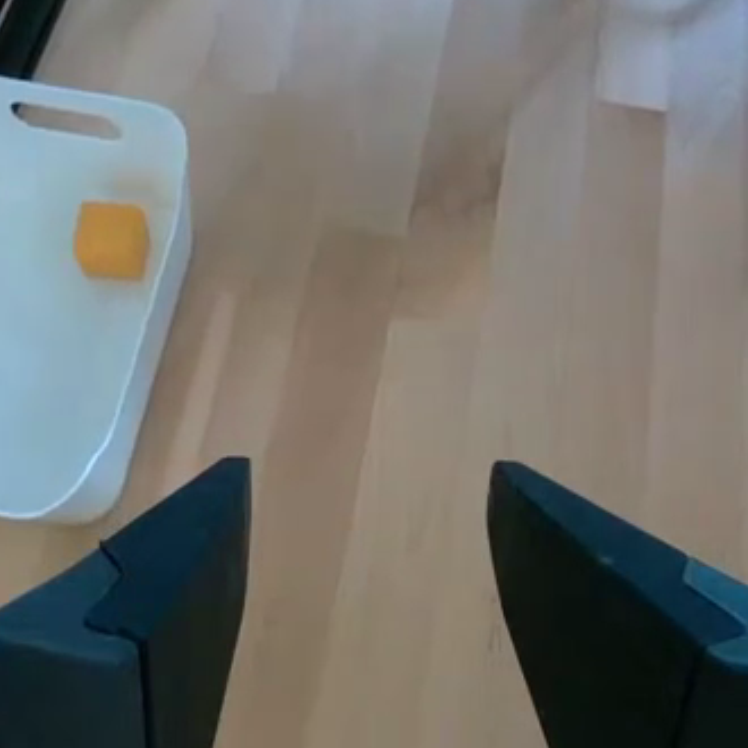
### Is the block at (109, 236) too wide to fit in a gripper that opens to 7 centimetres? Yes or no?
no

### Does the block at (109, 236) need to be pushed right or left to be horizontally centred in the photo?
right

